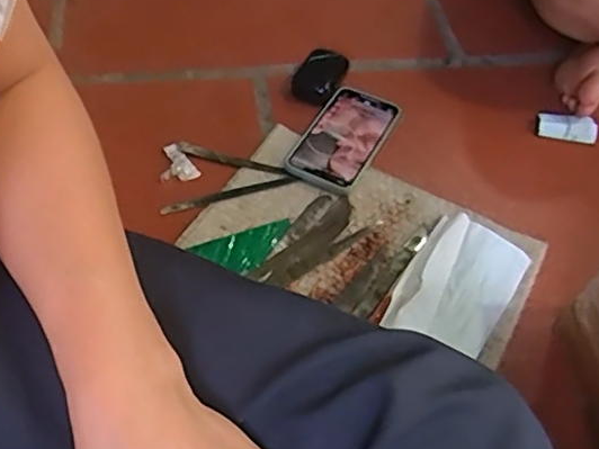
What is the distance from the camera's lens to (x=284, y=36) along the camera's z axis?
35.20 inches

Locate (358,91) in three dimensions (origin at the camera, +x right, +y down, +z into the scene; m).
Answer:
(0.068, -0.157, 0.787)

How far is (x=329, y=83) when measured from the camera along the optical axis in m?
0.778

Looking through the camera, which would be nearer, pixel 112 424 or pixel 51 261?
pixel 112 424

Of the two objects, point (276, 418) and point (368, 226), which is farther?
point (368, 226)

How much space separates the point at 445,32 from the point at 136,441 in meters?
0.774

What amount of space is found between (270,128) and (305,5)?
259 millimetres

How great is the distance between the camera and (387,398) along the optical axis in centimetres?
28.7

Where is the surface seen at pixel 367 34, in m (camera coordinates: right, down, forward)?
(0.088, -0.251, 0.880)

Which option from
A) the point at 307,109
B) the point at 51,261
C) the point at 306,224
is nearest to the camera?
the point at 51,261

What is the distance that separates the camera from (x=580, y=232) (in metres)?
0.701

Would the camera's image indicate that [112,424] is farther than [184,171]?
No

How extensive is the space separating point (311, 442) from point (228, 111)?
20.80 inches

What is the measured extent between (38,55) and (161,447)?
215 millimetres

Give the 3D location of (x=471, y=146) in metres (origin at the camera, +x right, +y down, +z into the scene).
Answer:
(0.190, -0.088, 0.770)

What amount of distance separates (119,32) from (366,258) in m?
0.501

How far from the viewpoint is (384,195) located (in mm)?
704

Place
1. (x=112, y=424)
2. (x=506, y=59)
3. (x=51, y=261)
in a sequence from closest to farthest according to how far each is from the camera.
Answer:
(x=112, y=424) → (x=51, y=261) → (x=506, y=59)

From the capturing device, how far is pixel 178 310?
0.319 metres

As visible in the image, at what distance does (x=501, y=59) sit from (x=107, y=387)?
0.740 metres

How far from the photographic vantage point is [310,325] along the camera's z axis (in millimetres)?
320

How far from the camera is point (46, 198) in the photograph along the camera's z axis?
304 mm

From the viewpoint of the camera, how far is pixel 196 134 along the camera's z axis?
72.6cm
